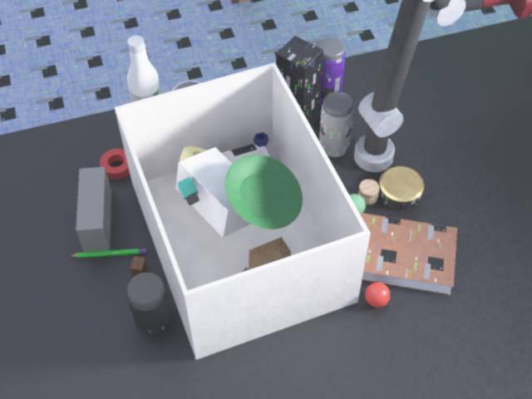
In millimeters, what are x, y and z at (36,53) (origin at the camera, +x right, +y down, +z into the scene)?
(-805, -511, 2754)

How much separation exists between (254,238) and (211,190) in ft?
0.602

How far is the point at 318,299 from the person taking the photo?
52.10 inches

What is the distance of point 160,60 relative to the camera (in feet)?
8.961

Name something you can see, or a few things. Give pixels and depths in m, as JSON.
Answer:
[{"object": "cylinder", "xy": [369, 191], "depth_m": 1.492}, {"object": "jar", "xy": [332, 66], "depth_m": 1.557}]

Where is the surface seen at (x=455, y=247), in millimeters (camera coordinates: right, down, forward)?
(342, 86, 1420)

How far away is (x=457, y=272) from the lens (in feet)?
4.671

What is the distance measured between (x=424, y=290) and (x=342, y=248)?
262mm

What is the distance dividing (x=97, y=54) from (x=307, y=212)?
1514 mm

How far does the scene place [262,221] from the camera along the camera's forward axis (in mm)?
1295

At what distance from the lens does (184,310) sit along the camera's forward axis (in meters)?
1.247

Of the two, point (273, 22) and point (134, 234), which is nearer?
point (134, 234)

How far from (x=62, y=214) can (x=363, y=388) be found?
2.144 ft

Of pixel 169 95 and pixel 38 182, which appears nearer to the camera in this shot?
pixel 169 95

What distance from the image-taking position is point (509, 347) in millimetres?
1336

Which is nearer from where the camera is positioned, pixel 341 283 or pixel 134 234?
pixel 341 283

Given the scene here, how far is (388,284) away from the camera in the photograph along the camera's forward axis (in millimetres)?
1409

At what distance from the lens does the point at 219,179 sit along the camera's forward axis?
4.405 ft
